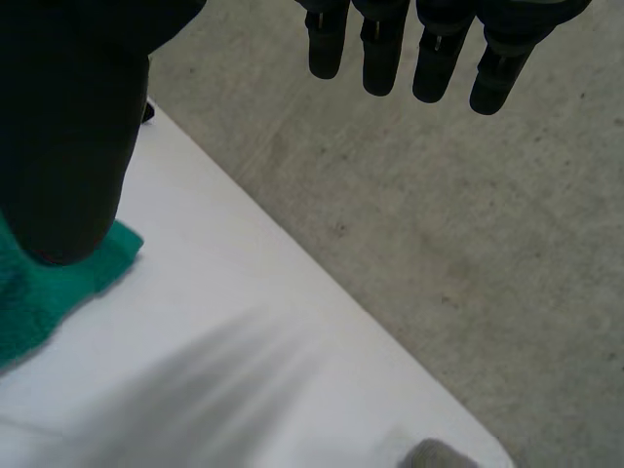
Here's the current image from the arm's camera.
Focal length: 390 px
- From where this photo was taken, how far away is point x=32, y=378? A rough figure will do.
- 22 cm
- How far away does point x=597, y=224 sit from the point where this was shot? A rough figure will do.
- 53 cm
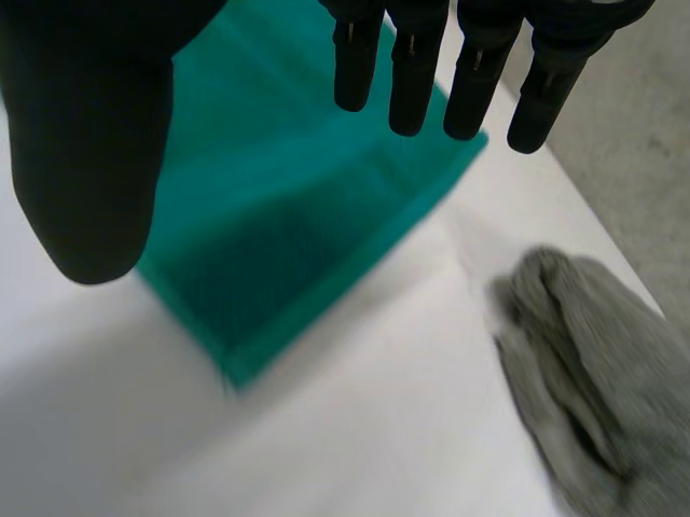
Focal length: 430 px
- From where this photo was taken, how far away is point x=574, y=404? A rough figure will do.
- 29 cm
- How far away does point x=634, y=156 sit from the point where this was shot? A rough figure will do.
- 56 cm
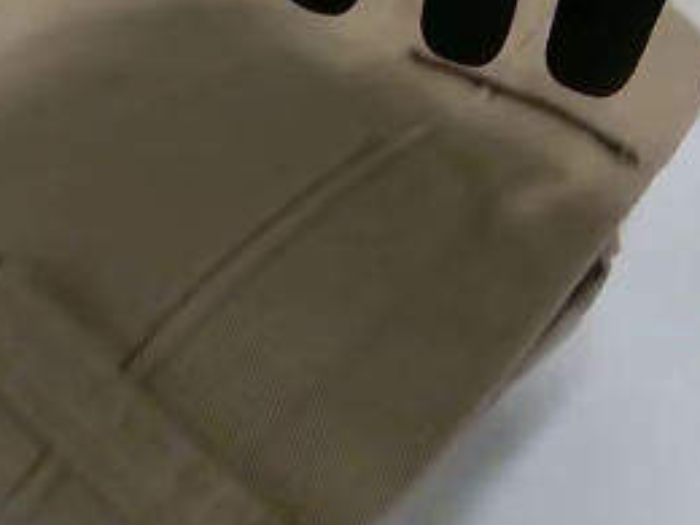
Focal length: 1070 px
- From where this photo was taken, how far away is point x=39, y=499? A rough figure will do.
- 14 cm
- How far away does point x=677, y=364 sit from the point where this was shot? A rough figure will do.
- 28 cm
